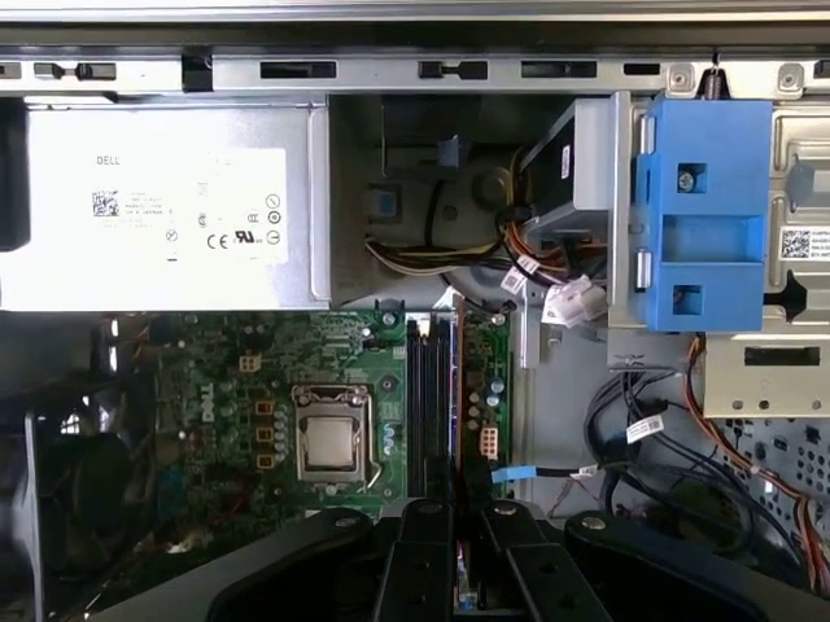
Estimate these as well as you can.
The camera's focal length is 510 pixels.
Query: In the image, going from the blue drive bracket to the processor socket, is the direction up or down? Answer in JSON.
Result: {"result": "down"}
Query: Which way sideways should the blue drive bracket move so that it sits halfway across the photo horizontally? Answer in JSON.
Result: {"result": "left"}
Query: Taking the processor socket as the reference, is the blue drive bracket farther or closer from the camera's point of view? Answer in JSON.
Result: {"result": "closer"}
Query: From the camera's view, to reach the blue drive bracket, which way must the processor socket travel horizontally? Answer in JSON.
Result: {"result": "right"}
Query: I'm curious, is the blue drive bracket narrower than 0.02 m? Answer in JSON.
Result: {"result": false}
